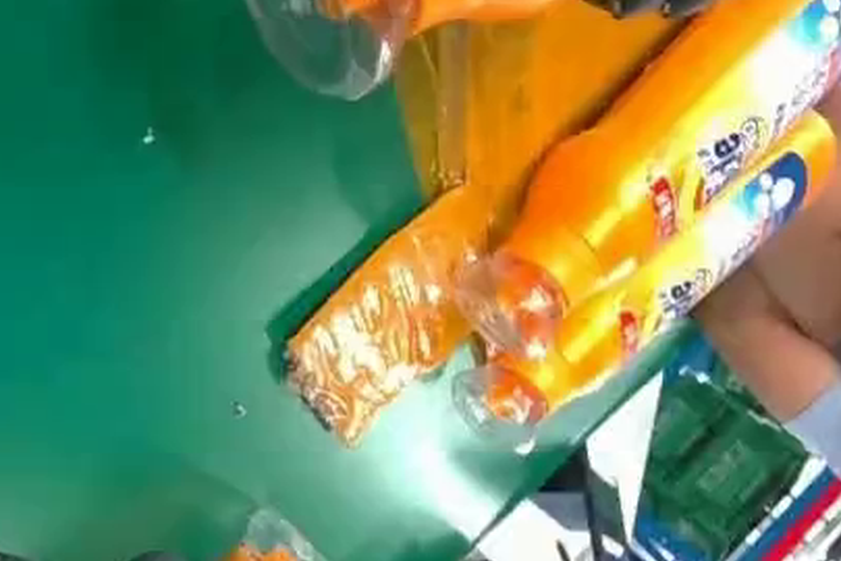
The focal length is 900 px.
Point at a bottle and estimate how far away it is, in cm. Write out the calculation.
Position in the image: (513, 391)
Opposite edges: (474, 423), (836, 150)
Span in the image = √((836 − 474)² + (423 − 150)²) = 453 px
Physical span ≈ 30.2 cm
Distance = focal length × physical span ÷ span in the image = 900 × 30.2 ÷ 453 = 60.0 cm
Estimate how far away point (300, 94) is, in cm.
35.3
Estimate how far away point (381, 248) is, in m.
0.45
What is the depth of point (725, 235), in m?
0.56
